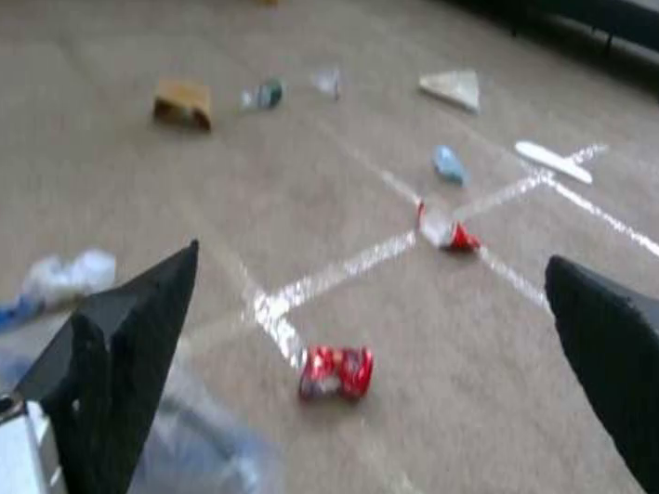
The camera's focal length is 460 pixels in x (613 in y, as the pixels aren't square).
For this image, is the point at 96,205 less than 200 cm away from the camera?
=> yes
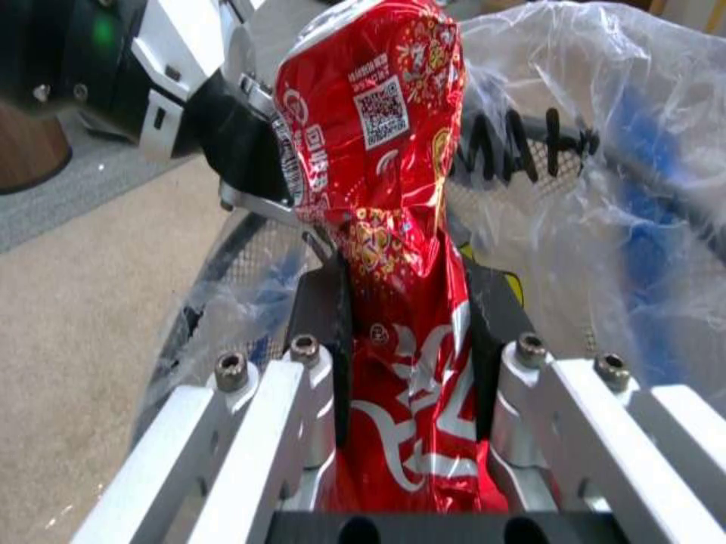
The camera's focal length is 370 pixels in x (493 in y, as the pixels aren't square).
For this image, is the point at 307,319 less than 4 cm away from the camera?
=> no
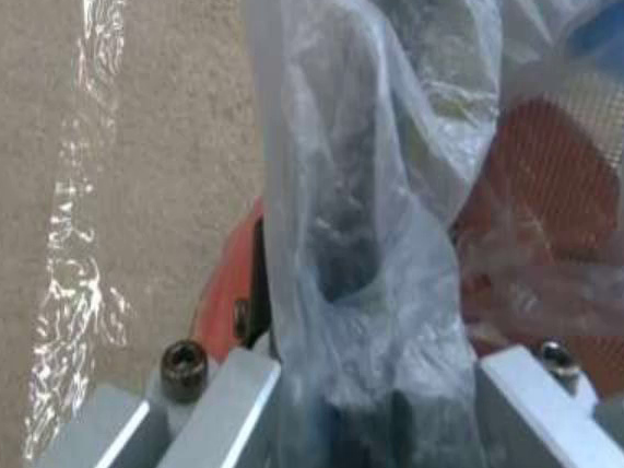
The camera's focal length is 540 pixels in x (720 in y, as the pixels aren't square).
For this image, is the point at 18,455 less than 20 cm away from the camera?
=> no
